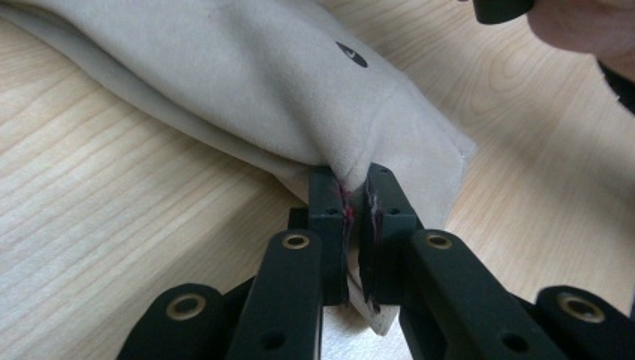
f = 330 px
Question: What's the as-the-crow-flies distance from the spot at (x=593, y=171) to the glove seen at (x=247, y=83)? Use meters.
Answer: 0.22 meters.

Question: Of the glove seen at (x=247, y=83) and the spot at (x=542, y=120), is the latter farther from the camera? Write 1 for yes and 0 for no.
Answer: 1

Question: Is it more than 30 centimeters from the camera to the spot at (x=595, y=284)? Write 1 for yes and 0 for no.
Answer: 0

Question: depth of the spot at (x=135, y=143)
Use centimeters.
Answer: 12 centimeters.

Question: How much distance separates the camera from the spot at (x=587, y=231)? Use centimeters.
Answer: 18 centimeters.

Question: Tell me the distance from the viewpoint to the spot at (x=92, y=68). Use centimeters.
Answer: 12 centimeters.

